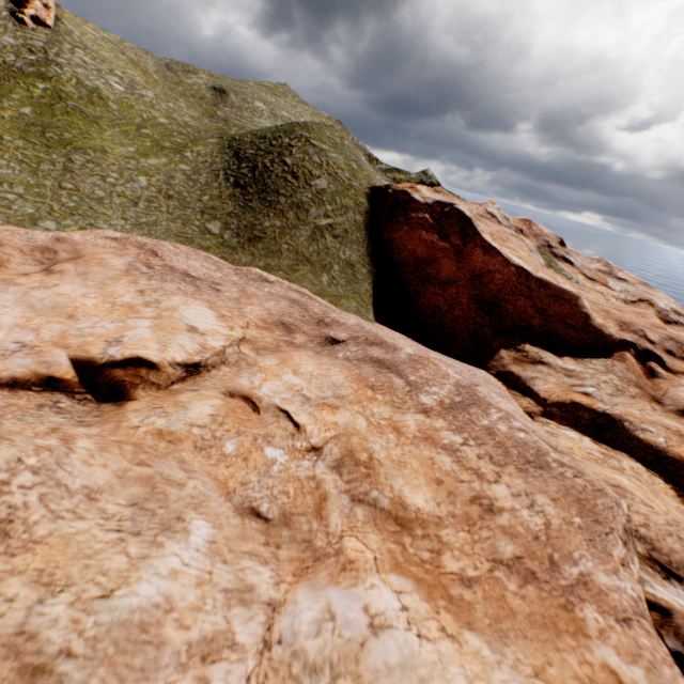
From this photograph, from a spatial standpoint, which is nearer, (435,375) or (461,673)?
(461,673)

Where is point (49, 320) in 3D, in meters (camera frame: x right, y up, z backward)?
(-12.69, 0.95, -14.84)

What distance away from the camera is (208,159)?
107ft

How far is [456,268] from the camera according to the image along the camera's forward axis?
28516mm

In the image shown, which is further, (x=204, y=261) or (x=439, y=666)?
(x=204, y=261)

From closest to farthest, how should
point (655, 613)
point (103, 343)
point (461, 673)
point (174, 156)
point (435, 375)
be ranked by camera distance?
point (461, 673)
point (655, 613)
point (103, 343)
point (435, 375)
point (174, 156)

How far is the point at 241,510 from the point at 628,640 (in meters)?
11.4

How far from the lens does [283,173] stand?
3138 centimetres

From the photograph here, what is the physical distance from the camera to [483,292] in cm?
2786

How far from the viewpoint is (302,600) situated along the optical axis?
9297mm

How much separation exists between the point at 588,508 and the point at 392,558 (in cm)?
732

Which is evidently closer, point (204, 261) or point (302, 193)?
point (204, 261)

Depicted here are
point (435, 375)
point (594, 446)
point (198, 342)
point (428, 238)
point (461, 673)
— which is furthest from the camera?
point (428, 238)

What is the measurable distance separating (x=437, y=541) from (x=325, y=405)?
6.70 metres

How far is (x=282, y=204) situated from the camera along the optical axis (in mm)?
29391

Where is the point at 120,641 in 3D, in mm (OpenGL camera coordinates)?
(-4815, -6509, -7426)

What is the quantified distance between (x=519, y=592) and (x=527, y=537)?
69.3 inches

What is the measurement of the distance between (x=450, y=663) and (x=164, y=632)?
6953 mm

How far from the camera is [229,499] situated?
36.8 feet

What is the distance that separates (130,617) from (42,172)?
30.3m

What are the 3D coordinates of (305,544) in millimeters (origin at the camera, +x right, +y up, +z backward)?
(-1130, -6209, -10484)

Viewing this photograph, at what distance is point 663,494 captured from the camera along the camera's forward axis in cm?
1795

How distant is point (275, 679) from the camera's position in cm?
789
